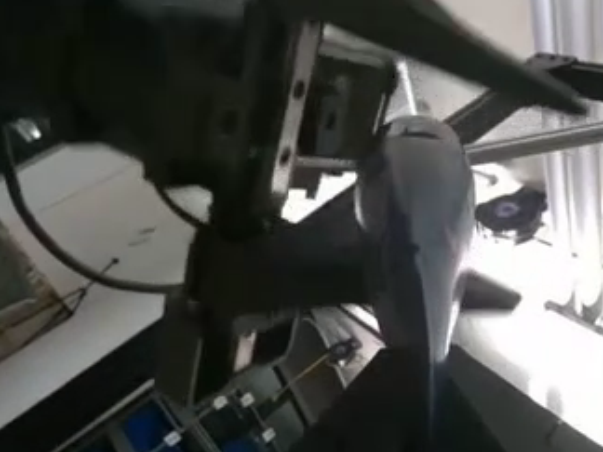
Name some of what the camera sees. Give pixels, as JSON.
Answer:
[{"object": "tube", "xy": [415, 235]}]

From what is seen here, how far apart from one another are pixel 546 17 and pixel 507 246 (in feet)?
4.670

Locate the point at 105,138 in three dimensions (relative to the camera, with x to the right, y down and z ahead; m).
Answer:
(-0.062, -0.027, 0.201)

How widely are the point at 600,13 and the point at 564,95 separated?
198.2cm

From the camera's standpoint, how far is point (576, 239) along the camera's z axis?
2441 mm

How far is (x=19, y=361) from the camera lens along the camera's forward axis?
4.363 metres

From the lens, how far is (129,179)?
437.4cm

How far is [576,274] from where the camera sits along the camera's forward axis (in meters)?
2.511

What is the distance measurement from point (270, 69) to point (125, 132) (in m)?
0.051

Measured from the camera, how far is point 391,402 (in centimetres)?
7.8

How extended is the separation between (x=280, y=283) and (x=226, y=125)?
0.049 meters

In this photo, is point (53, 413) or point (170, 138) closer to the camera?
point (170, 138)

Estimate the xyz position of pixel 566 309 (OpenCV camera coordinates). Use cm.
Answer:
(114.3, 36.0, 247.8)

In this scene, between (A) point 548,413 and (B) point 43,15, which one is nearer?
(A) point 548,413

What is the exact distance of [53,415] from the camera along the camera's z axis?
539mm

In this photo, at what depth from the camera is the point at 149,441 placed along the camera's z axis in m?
4.758

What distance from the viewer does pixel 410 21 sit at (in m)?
0.143
